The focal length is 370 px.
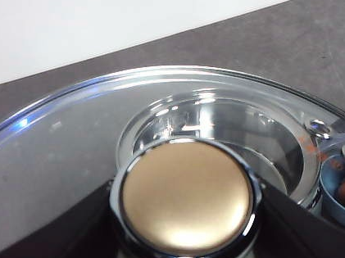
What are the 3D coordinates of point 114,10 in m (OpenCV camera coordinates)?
(-0.131, -0.268, 0.833)

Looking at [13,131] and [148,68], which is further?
[148,68]

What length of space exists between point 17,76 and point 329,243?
0.85 metres

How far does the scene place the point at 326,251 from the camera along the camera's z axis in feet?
0.26

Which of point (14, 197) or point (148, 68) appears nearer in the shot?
point (14, 197)

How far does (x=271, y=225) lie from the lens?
0.10 metres

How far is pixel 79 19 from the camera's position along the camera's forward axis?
0.81 meters

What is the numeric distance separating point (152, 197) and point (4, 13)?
0.75m

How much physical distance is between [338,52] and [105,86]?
74.9 centimetres

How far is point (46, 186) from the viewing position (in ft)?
0.61

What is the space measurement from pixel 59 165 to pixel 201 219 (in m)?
0.12

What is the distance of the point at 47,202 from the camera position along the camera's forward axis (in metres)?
0.18

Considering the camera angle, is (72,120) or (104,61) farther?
(104,61)

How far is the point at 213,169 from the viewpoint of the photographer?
0.349ft

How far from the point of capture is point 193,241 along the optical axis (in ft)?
0.30

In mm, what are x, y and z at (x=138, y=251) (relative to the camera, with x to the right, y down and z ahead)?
(-8, 29, 91)

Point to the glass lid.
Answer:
[56,152]

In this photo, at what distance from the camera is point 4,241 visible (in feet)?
0.55
